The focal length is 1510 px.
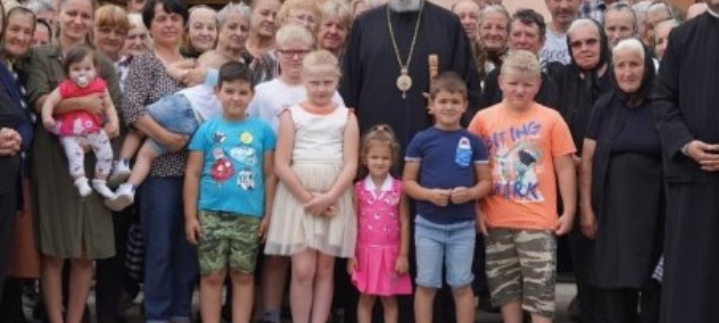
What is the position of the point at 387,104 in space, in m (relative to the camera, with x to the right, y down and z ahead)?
(0.15, -0.31, 8.14)

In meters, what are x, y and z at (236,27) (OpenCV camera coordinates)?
(-0.65, -0.71, 8.01)

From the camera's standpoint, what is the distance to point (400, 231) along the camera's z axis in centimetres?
768

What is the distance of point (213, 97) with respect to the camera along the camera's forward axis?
25.8 feet

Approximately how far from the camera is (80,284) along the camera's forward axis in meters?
7.69

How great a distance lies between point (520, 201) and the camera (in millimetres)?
7564

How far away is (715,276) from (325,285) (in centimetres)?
196

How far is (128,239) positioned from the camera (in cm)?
821

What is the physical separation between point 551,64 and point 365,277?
66.0 inches

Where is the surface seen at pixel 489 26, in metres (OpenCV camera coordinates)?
(0.73, -0.76, 8.45)

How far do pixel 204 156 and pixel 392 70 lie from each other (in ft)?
3.83

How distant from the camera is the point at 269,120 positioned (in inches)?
312

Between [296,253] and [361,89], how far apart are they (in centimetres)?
108

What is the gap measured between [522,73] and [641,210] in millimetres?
904

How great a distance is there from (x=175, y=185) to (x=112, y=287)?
2.48ft

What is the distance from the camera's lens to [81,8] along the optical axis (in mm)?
7843

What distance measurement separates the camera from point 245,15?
816 centimetres

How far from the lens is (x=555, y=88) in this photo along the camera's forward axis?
818 centimetres
